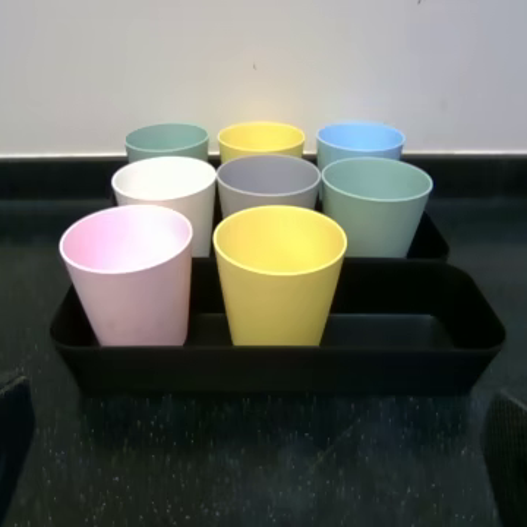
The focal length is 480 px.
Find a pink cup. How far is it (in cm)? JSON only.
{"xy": [129, 274], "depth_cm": 23.7}
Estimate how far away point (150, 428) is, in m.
0.27
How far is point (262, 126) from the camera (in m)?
0.43
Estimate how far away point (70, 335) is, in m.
0.29
